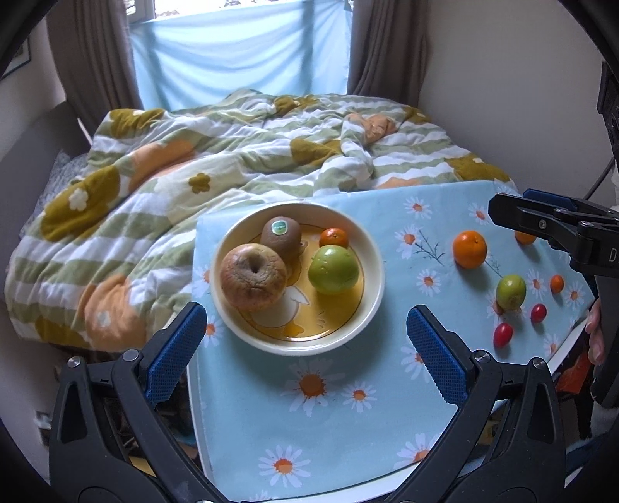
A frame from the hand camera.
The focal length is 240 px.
Operator: Which is farther away in this picture, the daisy-print cloth at column 341, row 417 or the bowl at column 371, row 279?
(A) the bowl
(B) the daisy-print cloth
Robot: (A) the bowl
Operator: At what distance from the camera does the wrinkled apple at column 253, row 277 appear?
(A) 0.220 m
(B) 0.425 m
Robot: (A) 0.220 m
Operator: is the green apple at column 333, row 269 nearer to camera compared to the kiwi at column 281, row 233
(A) No
(B) Yes
Robot: (B) Yes
Operator: Please determine how far apart the bowl at column 371, row 279 and the daisy-print cloth at column 341, row 417 are.
(A) 0.100 m
(B) 0.062 m
(C) 0.162 m
Robot: (C) 0.162 m
Operator: What's the depth to the small mandarin at column 334, row 237?
(A) 0.134 m
(B) 0.284 m
Robot: (B) 0.284 m
